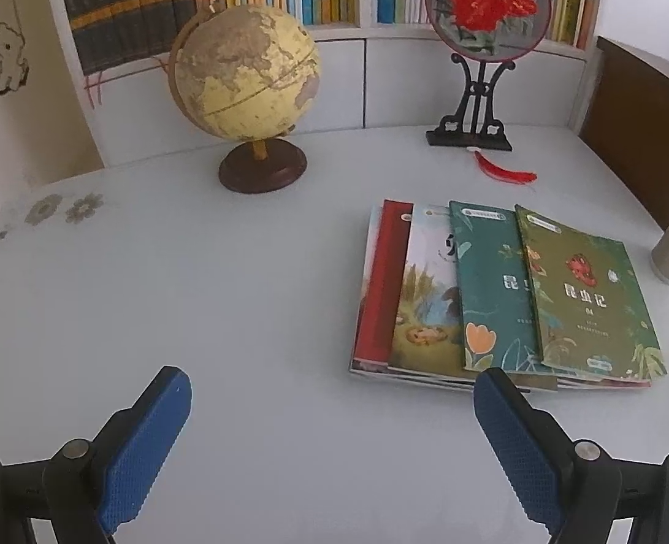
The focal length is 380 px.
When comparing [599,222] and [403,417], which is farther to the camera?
[599,222]

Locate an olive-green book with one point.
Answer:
(588, 296)

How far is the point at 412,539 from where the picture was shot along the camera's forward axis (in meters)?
0.25

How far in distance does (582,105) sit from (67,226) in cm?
104.0

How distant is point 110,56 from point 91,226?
0.28 m

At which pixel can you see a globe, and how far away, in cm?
(244, 81), 36.8 cm

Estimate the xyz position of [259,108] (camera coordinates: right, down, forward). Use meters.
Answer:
(-0.086, -0.187, 0.398)

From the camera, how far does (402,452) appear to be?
298 mm

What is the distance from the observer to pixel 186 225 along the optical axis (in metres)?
0.49

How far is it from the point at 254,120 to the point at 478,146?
1.304ft

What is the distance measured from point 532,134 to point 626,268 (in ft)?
1.22

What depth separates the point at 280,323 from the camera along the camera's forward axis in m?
0.39

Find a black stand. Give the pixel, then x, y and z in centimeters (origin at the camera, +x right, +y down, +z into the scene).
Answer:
(469, 137), at (23.8, -23.5, 60.4)

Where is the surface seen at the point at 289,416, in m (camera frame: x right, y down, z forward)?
(-0.040, 0.131, 0.323)

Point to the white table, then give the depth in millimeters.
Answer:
(211, 287), 419 millimeters

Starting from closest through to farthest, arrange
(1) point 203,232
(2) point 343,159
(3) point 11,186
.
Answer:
(1) point 203,232
(2) point 343,159
(3) point 11,186

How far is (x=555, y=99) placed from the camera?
0.64 meters

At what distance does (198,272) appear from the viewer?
1.427 feet

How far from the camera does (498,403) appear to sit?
0.317 ft

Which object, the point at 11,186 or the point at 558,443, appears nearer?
the point at 558,443

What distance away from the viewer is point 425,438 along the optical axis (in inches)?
12.02
